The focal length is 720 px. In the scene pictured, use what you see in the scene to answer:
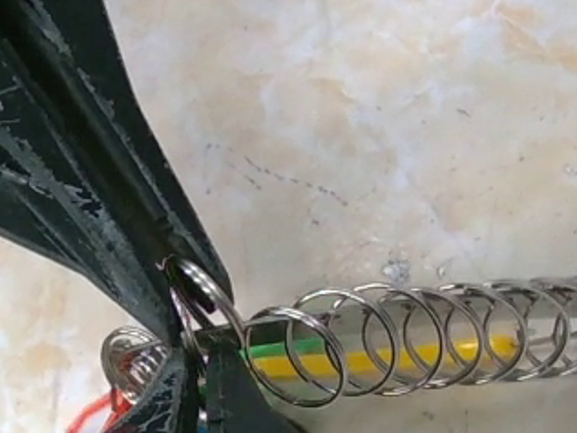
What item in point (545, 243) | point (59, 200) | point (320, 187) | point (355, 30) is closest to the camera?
point (59, 200)

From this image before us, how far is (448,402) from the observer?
213 millimetres

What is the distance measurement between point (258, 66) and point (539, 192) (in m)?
0.125

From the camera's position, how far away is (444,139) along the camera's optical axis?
0.253 meters

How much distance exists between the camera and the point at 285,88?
0.946ft

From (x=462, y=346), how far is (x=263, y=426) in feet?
0.270

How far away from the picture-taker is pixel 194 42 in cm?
31.9

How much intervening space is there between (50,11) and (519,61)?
18.1 centimetres

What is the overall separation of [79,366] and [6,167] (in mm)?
150

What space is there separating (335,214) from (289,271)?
26mm

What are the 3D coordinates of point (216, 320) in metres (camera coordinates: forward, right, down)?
(0.152, -0.016, 0.022)

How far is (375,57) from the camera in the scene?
279 mm

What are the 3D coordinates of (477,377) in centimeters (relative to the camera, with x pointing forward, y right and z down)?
(17.2, 4.5, 3.8)

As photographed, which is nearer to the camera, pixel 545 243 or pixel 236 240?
pixel 545 243

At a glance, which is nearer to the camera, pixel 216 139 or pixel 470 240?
pixel 470 240

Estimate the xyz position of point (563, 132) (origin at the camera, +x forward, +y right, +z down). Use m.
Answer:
(0.239, 0.088, -0.027)

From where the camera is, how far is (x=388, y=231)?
24.5cm

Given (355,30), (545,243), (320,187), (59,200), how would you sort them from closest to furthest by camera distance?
(59,200) < (545,243) < (320,187) < (355,30)

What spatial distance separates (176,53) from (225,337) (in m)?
0.205

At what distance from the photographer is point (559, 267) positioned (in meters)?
0.220

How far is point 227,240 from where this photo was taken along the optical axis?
0.267m

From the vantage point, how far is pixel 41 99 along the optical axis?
12.2 centimetres

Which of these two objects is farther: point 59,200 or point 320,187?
point 320,187
